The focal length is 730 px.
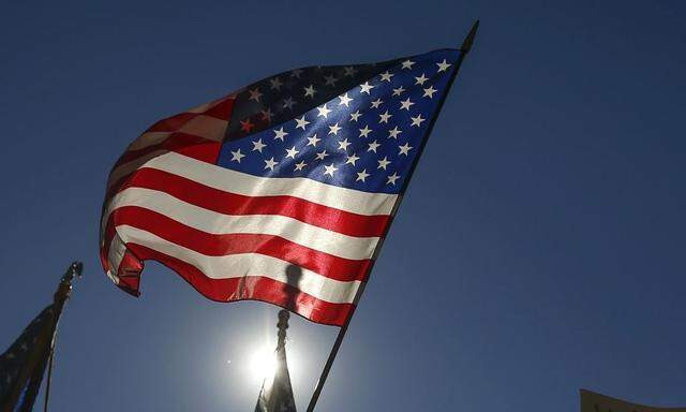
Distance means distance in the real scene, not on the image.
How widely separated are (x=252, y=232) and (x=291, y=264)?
0.72 metres

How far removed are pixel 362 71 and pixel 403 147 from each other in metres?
1.25

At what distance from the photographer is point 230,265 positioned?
9.13 m

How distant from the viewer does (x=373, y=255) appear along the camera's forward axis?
325 inches

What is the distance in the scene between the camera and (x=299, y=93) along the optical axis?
9.67 meters

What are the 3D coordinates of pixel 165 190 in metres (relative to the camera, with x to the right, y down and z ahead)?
(-2.35, -0.21, 9.73)

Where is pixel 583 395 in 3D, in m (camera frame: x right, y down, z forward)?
(2.54, 2.00, 7.75)

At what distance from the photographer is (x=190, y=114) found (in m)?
9.82

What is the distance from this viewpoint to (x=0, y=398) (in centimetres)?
934

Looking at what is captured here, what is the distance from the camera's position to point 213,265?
9.18 m

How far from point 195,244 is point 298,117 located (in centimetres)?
211

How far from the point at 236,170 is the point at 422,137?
100 inches

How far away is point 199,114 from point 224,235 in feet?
5.61

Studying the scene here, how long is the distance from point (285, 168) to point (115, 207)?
231 cm

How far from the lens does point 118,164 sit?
9789mm

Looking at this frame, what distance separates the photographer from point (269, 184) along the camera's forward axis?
950cm

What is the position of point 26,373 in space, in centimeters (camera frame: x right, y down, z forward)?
(-386, 204, 894)

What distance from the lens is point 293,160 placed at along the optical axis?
9531 millimetres
